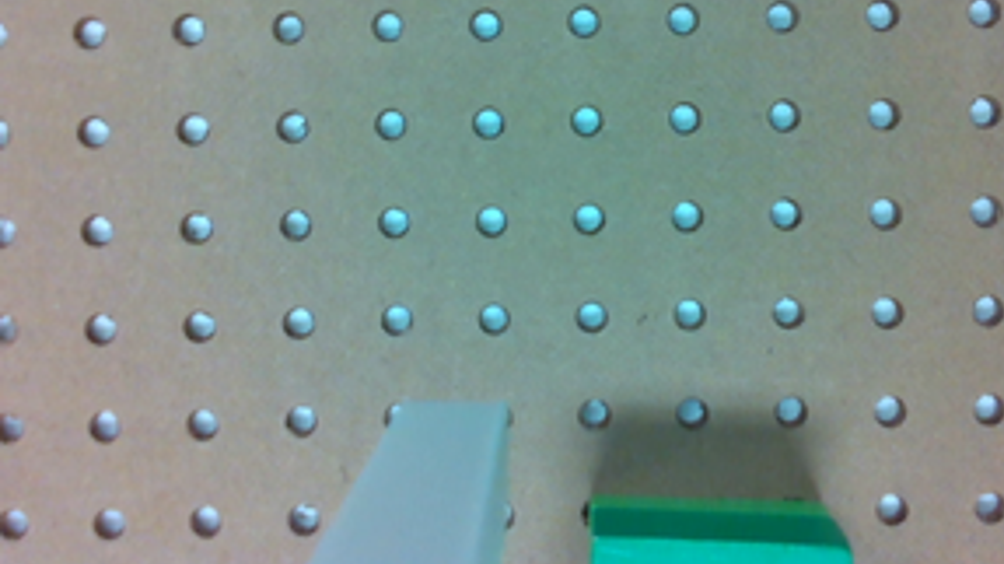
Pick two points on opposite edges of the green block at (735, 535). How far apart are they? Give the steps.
Real span ≈ 5.9 cm
Endpoints: (592, 535), (844, 535)
Apparent span = 844 - 592 = 252 px
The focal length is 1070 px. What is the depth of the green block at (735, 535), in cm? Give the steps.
Distance = focal length × real span / apparent span = 1070 × 5.9 / 252 = 25.1 cm
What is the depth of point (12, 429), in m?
0.029
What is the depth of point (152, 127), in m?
0.275
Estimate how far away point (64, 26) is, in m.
0.275
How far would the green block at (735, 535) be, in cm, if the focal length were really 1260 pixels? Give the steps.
Distance = focal length × real span / apparent span = 1260 × 5.9 / 252 = 29.5 cm
